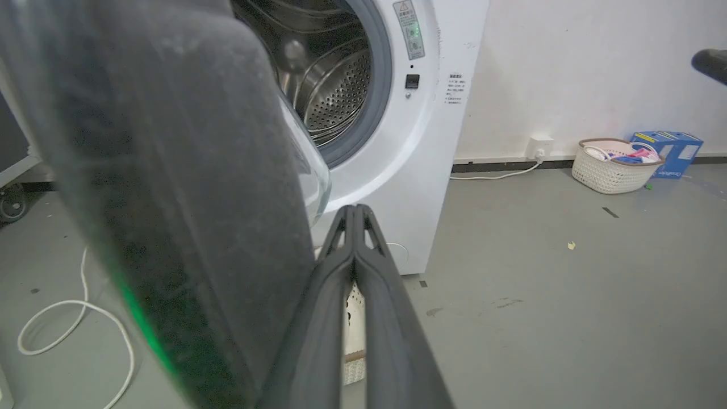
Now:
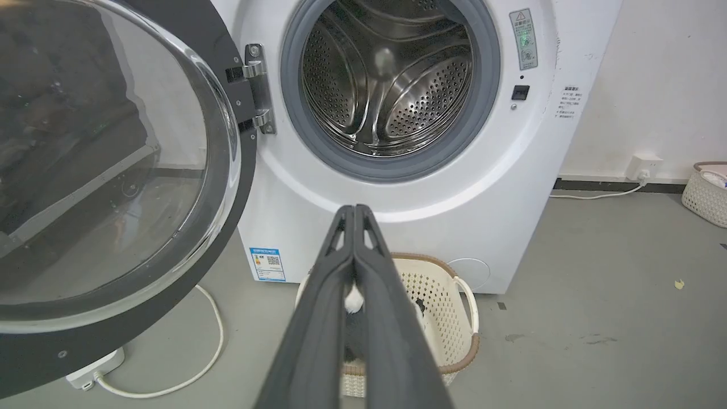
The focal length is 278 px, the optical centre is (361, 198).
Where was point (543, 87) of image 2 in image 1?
[432, 75]
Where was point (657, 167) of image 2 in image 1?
[551, 146]
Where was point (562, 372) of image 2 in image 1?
[477, 336]
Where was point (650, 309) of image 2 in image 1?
[548, 270]
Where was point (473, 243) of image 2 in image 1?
[390, 228]
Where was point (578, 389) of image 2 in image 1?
[491, 349]
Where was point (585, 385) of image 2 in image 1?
[497, 345]
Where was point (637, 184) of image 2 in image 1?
[535, 162]
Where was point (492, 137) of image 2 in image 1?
[392, 125]
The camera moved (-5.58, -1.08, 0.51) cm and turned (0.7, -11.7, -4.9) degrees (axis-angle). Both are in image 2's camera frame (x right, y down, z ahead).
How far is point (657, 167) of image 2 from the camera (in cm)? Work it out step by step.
In image 1: (551, 146)
Lens distortion: too large to triangulate
Estimated depth ≈ 96.5 cm
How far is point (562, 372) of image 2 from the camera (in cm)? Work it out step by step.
In image 1: (477, 336)
Lens distortion: too large to triangulate
Estimated depth ≈ 52.4 cm
